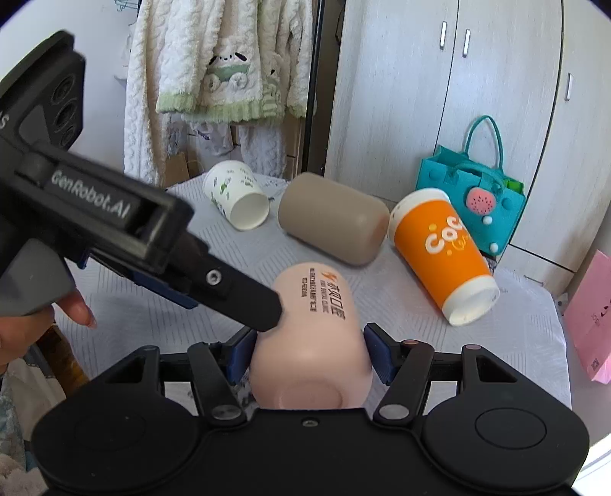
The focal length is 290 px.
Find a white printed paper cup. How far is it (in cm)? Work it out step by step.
Location: (230, 185)
Edge pixels: (219, 210), (255, 179)
Apparent size = sqrt((255 - 219)^2 + (210 - 179)^2) = 48 px
Real size: about 5.7 cm
Depth = focal length * real size / apparent size = 290 * 5.7 / 48 = 34.4 cm
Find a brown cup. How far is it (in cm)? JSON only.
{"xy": [338, 219], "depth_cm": 27.8}
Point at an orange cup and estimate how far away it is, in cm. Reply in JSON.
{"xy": [427, 231], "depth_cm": 26.6}
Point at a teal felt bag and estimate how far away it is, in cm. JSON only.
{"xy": [488, 200], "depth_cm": 57.4}
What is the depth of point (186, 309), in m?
0.228
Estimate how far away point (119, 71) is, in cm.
85.9
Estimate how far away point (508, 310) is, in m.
0.274
